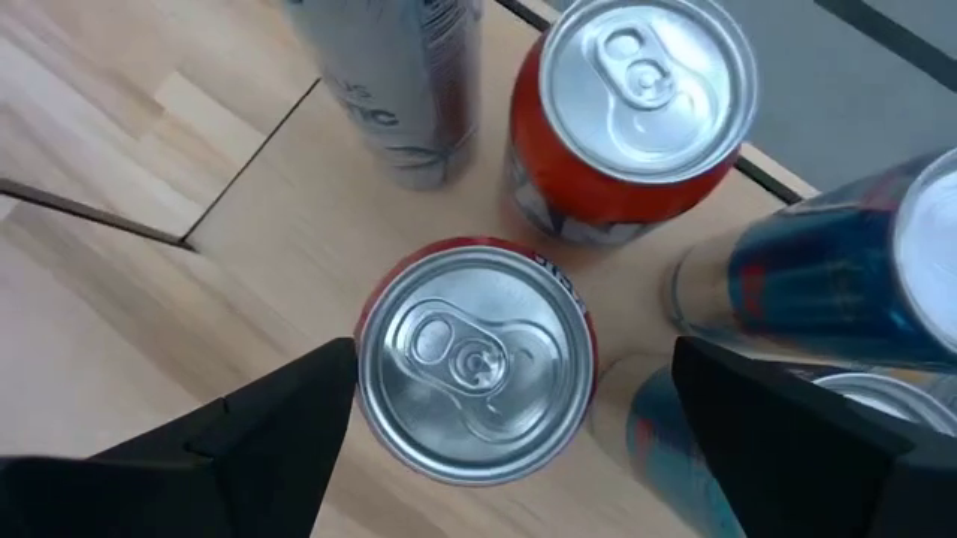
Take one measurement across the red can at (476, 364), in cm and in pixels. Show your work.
Real size ≈ 5.8 cm
Edge pixels: (476, 238), (476, 484)
Apparent size = 484 - 238 = 246 px
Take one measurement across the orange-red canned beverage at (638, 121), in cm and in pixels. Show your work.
Real size ≈ 6.2 cm
Edge pixels: (510, 121), (751, 121)
Apparent size = 751 - 510 = 241 px
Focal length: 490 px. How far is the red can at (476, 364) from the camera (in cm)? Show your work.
Distance = focal length · real size / apparent size = 490 · 5.8 / 246 = 11.6 cm
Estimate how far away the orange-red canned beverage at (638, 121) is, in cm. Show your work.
Distance = focal length · real size / apparent size = 490 · 6.2 / 241 = 12.6 cm
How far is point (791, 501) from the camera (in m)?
0.07
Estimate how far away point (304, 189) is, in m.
0.24
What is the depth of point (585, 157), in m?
0.12
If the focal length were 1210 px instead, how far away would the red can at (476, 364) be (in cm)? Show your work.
Distance = focal length · real size / apparent size = 1210 · 5.8 / 246 = 28.5 cm
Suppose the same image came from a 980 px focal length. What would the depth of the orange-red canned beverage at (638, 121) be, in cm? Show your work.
Distance = focal length · real size / apparent size = 980 · 6.2 / 241 = 25.2 cm
